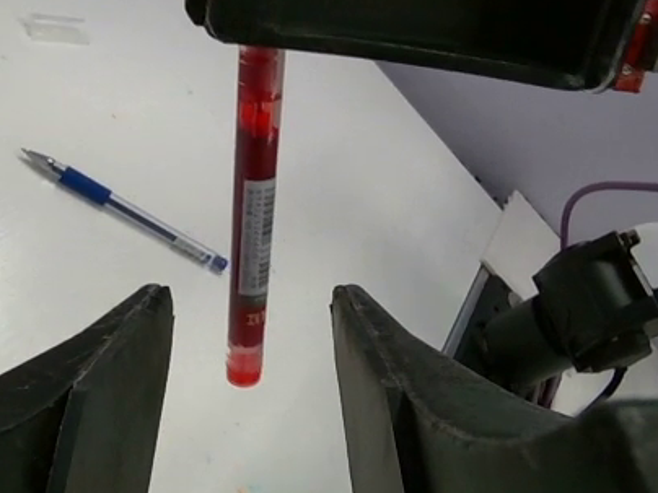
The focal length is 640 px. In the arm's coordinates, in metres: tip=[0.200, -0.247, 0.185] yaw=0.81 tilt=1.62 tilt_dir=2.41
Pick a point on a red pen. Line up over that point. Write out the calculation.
Red pen: at (261, 65)
Spot straight below the gripper: (250, 295)
Gap right in the image ≈ -0.025 m
Gap up in the image ≈ 0.022 m
Image right, in the arm's axes = (cos(yaw), sin(yaw)) = (cos(0.81), sin(0.81)) = (0.689, 0.724)
Image up, in the arm's axes = (-sin(yaw), cos(yaw)) = (-0.724, 0.689)
Move = gap right × image right + gap up × image up = -0.025 × (0.689, 0.724) + 0.022 × (-0.724, 0.689) = (-0.033, -0.003) m
Goal = tip + move = (0.200, -0.247) + (-0.033, -0.003) = (0.167, -0.250) m
Distance to move = √((-0.033)² + (-0.003)²) = 0.033 m
Lined up before moving (within 0.02 m)? 0.033 ≥ 0.02, so no
